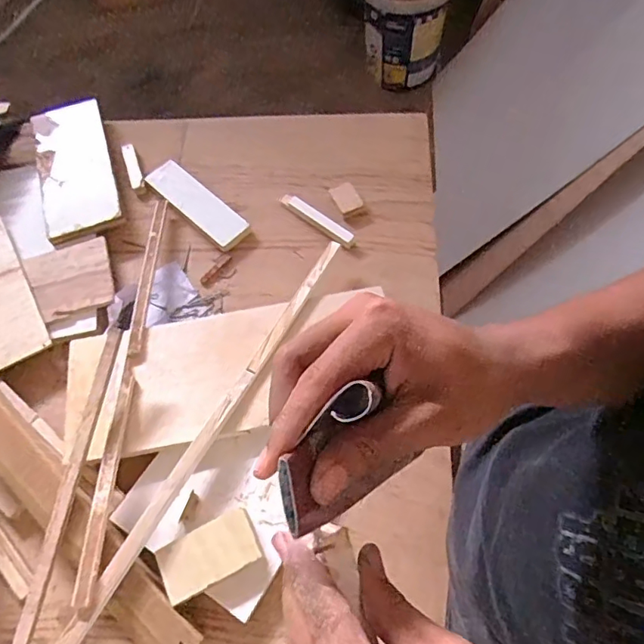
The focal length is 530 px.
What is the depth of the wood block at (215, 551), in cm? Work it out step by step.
Opposite edges: (162, 581), (253, 530)
Actual span ≈ 11.7 cm
Span in pixels = √((253 - 162)² + (581 - 530)²) = 104 px
Distance from the camera = focal length × actual span / span in pixels = 530 × 11.7 / 104 = 59.6 cm
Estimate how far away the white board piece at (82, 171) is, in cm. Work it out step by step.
Opposite edges: (59, 106), (87, 232)
Actual span ≈ 21.0 cm
Span in pixels = √((87 - 59)² + (232 - 106)²) = 129 px
Distance from the camera = focal length × actual span / span in pixels = 530 × 21.0 / 129 = 86.3 cm
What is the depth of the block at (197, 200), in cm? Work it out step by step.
Opposite edges: (157, 168), (240, 241)
Actual span ≈ 17.4 cm
Span in pixels = √((240 - 157)² + (241 - 168)²) = 111 px
Distance from the camera = focal length × actual span / span in pixels = 530 × 17.4 / 111 = 83.1 cm
